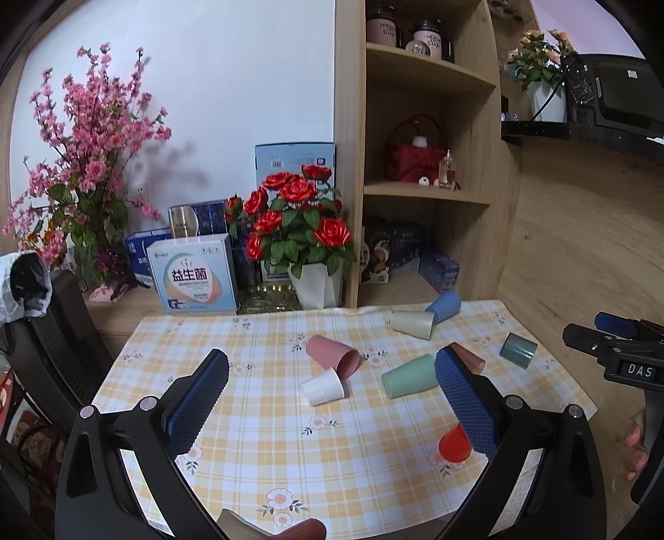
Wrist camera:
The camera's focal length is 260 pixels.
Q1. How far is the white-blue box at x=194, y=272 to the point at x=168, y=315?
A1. About 16.8 cm.

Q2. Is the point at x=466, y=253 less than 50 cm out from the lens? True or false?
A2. false

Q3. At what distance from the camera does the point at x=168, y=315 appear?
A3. Its depth is about 68.5 cm.

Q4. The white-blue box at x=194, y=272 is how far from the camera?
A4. 70.5 cm.

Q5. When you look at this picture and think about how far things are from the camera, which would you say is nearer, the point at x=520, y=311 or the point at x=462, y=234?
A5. It looks like the point at x=520, y=311 is nearer.

